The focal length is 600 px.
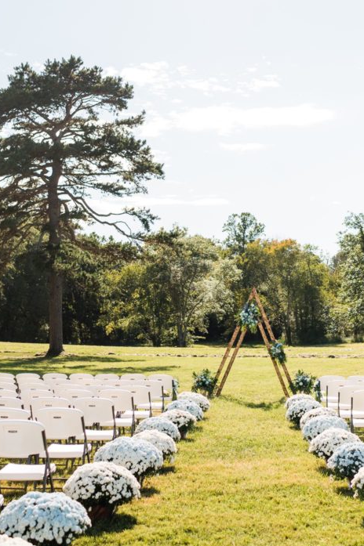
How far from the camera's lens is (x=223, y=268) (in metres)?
46.5

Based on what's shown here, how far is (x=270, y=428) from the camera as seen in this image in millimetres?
9651

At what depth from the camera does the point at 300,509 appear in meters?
5.46

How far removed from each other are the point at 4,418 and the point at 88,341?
4370 centimetres

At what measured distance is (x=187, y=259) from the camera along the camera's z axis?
134 ft

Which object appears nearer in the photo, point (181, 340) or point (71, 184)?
point (71, 184)

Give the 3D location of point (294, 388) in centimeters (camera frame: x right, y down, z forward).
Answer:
(240, 245, 1286)

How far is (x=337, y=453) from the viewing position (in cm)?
586

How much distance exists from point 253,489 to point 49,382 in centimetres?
533

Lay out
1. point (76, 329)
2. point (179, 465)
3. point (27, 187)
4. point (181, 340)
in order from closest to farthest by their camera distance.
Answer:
point (179, 465)
point (27, 187)
point (181, 340)
point (76, 329)

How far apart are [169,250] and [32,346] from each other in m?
9.49

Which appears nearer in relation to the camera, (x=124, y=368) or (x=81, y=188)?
(x=124, y=368)

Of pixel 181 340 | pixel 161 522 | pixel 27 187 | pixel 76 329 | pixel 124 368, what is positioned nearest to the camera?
pixel 161 522

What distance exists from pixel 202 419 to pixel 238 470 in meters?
3.61

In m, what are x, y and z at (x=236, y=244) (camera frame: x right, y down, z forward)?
(5.28, -2.82, 57.57)

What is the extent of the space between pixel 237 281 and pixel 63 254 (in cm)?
2711

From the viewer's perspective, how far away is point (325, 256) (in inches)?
2187

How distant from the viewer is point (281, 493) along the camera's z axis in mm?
5968

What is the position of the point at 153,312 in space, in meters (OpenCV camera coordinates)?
(-2.07, 2.83, 44.22)

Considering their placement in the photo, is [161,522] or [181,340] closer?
[161,522]

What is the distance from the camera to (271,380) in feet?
57.3

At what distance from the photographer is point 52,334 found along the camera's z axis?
2669cm

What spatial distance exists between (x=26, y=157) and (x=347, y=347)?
920 inches
